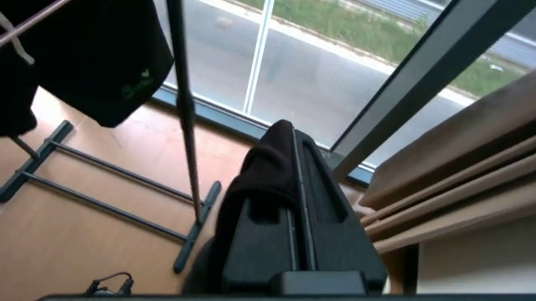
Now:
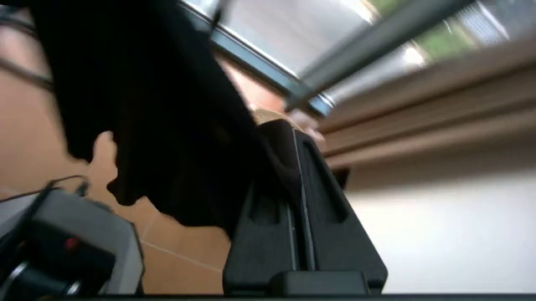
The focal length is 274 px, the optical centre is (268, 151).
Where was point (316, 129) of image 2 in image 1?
[363, 201]
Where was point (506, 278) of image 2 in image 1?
out of view
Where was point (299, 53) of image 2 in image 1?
[328, 122]
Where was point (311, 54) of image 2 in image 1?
[338, 123]
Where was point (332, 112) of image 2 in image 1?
[373, 177]
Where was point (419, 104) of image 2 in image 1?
[476, 154]
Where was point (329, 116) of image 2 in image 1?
[372, 183]
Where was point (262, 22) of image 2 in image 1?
[281, 102]
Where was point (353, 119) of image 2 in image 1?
[399, 184]
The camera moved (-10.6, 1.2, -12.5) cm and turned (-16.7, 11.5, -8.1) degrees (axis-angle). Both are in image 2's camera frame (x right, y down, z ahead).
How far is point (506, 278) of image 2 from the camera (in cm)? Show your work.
Match in image 1: out of view, so can't triangulate
Estimated depth: about 73.1 cm
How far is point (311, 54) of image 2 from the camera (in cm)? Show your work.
Match in image 1: (338, 123)
Lens distortion: small
Without the rotation = (338, 123) rotated by (16.7, -11.5, 8.1) degrees = (293, 47)
Parallax in x = 293 - 311 = -18 px
Pixels from centre = 293 - 268 = 25 px
Depth = (focal length * move right - pixels from centre * move ahead) / parallax = (274 * (-10.6) - 25 * (-12.5)) / (-18) = (-2904.4 - (-312.5)) / (-18) = -2591.9 / (-18) = 144.0 cm
